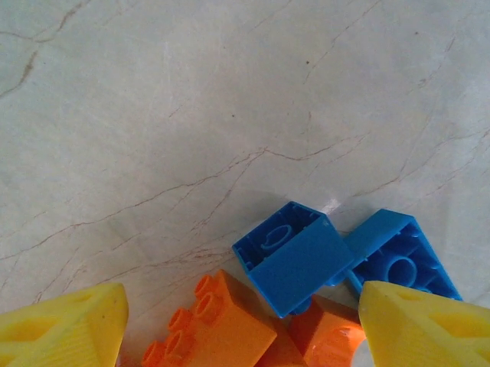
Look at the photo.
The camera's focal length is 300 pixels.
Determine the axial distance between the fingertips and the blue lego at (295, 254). 0.7 cm
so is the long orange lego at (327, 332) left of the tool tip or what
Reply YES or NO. NO
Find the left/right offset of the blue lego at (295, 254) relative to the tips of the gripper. Right by 1.6 cm
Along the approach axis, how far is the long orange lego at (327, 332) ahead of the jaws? 0.9 cm
